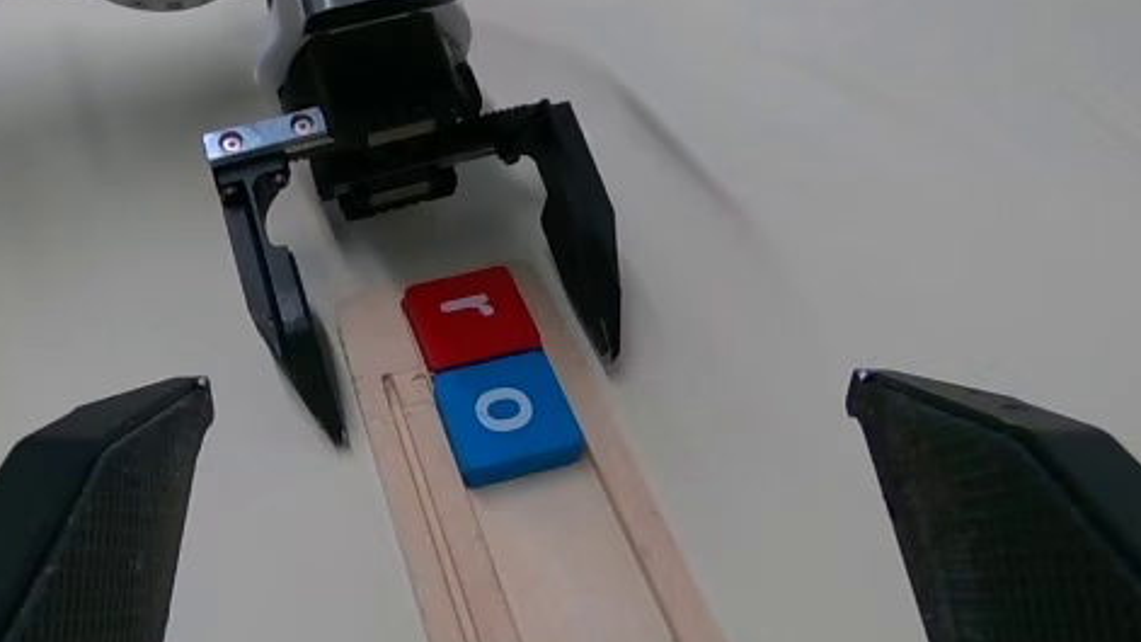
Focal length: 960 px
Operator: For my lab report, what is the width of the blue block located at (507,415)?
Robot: About 31mm across.
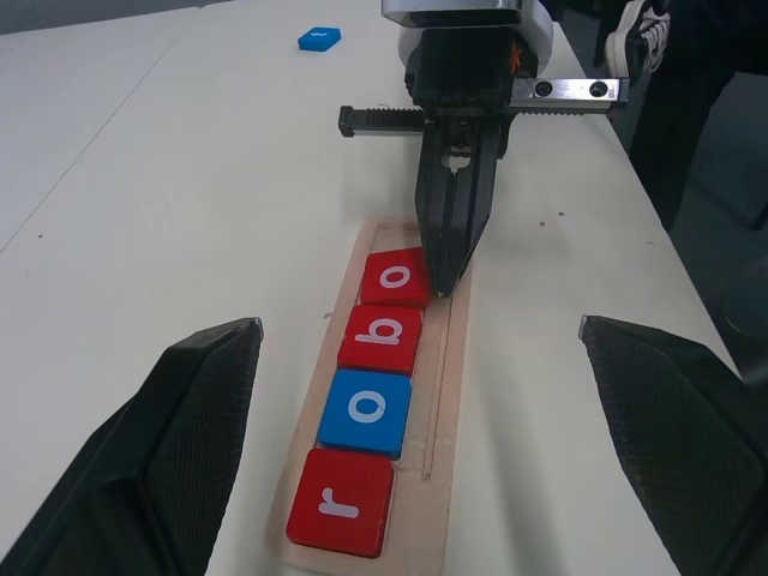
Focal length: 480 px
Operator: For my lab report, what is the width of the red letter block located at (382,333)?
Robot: About 30mm across.
